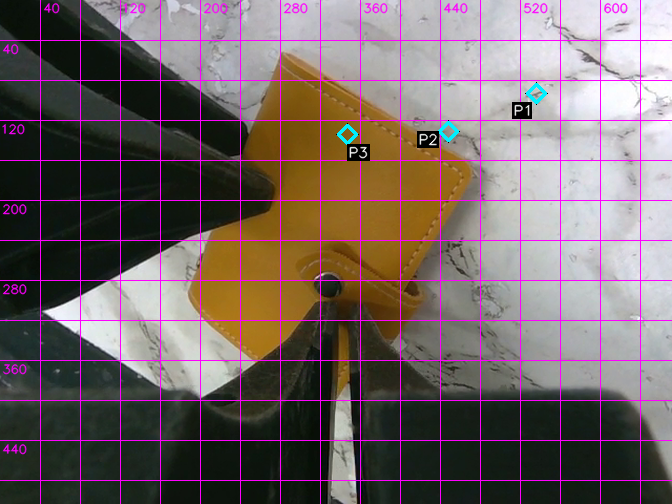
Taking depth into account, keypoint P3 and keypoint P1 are 0.057 m apart.
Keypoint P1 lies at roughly 0.129 m from the camera.
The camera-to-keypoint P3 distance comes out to 0.142 m.
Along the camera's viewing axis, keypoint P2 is 0.143 m out.
